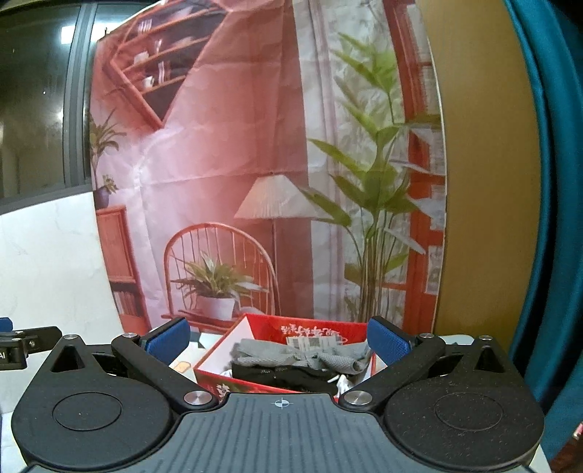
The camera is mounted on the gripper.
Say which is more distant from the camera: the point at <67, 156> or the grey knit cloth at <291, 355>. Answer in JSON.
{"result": "point at <67, 156>"}

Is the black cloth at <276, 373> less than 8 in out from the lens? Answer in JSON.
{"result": false}

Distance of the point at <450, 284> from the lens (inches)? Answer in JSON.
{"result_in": 27}

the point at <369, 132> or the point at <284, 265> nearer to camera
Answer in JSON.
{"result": "point at <369, 132>"}

